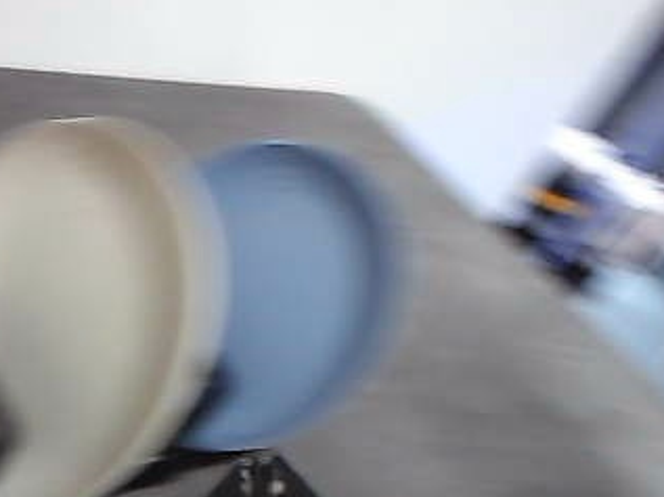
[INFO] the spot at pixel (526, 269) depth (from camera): 1.09 meters.
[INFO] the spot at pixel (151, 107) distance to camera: 0.96 meters.
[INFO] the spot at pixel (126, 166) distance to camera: 0.48 meters.
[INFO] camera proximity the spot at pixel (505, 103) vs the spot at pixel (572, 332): The spot at pixel (572, 332).
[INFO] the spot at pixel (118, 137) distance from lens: 0.48 meters.
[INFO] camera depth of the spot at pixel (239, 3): 1.01 meters.
